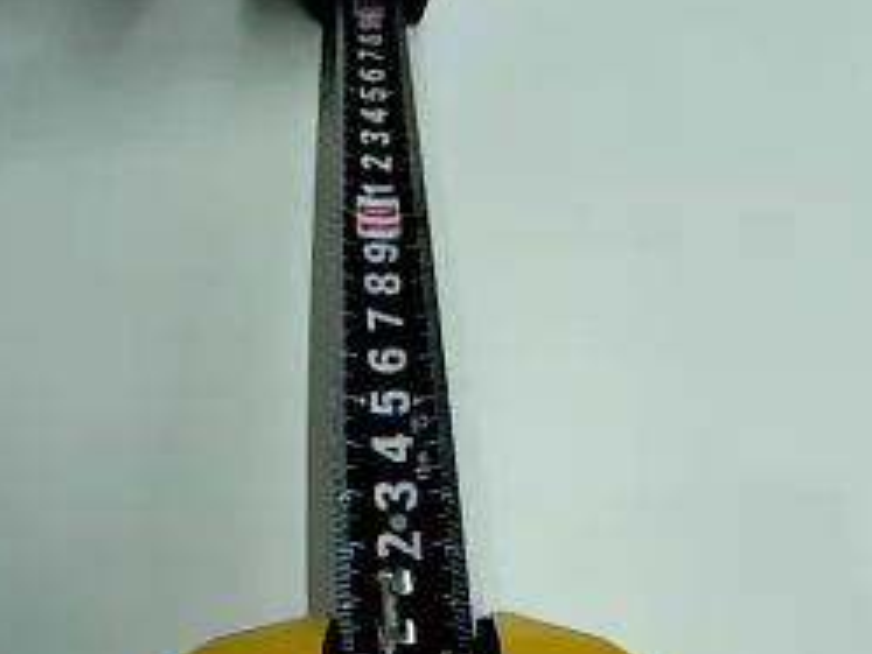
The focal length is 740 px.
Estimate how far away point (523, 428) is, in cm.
16.0
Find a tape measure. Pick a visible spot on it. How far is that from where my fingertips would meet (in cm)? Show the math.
Where the fingertips would meet: pixel (434, 593), depth ≈ 12.5 cm
Tape measure: pixel (397, 515), depth ≈ 12.4 cm
Forward = object depth − fingertip depth = 12.4 − 12.5 = -0.1 cm
Right of the fingertips ≈ -0.7 cm
Down from the fingertips ≈ -1.6 cm
Distance = √(forward² + right² + down²) = √((-0.1)² + (-0.7)² + (-1.6)²) = 1.7 cm
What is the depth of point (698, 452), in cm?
15.8
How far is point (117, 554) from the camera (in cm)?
13.4
